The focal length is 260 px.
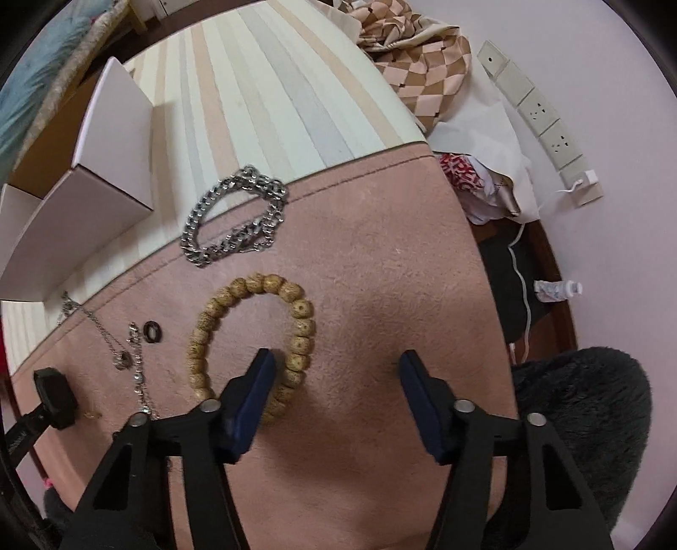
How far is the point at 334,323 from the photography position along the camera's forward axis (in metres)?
0.127

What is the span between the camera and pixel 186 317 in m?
0.127

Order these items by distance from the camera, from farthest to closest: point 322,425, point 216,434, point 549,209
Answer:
point 549,209, point 322,425, point 216,434

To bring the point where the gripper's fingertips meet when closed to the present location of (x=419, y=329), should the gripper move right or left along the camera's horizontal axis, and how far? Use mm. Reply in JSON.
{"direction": "right", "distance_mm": 41}

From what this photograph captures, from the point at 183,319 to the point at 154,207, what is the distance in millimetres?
77

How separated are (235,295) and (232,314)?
1.1 cm

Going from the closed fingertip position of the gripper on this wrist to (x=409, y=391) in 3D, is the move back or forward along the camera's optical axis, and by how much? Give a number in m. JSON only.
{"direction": "back", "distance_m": 0.029}

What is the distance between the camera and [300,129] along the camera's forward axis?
5.44 inches

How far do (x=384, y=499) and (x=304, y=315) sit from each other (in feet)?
0.403

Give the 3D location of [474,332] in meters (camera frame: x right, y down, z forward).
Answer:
(0.075, 0.025, 0.127)

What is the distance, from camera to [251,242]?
131 millimetres

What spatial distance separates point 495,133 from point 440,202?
1.621 feet

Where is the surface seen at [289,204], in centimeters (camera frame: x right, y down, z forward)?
(-2.5, -4.5, 13.3)

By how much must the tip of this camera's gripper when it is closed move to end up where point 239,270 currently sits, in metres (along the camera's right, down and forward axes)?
(-0.052, -0.046, 0.000)

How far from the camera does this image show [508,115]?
1.392ft

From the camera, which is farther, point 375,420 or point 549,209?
point 549,209

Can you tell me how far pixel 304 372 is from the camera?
0.125 m

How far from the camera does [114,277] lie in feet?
0.421

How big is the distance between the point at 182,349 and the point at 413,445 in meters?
0.139

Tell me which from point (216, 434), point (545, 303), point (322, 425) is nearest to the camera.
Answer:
point (216, 434)

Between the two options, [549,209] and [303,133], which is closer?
[303,133]

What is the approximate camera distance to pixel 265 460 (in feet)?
0.392

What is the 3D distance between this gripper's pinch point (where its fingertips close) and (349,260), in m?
0.050

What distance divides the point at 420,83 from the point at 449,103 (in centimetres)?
7.7

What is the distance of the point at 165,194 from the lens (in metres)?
0.134

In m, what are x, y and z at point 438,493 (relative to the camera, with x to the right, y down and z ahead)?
(0.064, 0.130, 0.117)
